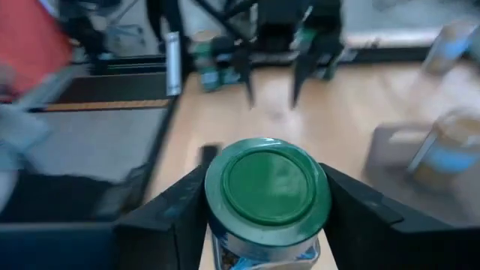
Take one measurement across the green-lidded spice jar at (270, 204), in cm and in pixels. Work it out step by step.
Physical span ≈ 4.1 cm
Edges: (208, 204), (331, 204)
Span in pixels = 331 - 208 = 123 px
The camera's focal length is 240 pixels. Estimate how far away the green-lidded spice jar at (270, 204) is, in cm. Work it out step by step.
Depth = focal length × physical span / span in pixels = 240 × 4.1 / 123 = 8.0 cm
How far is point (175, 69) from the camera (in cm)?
58.9
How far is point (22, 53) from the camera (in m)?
1.85
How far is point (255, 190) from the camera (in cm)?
8.2
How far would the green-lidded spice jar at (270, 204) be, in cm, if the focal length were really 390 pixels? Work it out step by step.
Depth = focal length × physical span / span in pixels = 390 × 4.1 / 123 = 13.0 cm
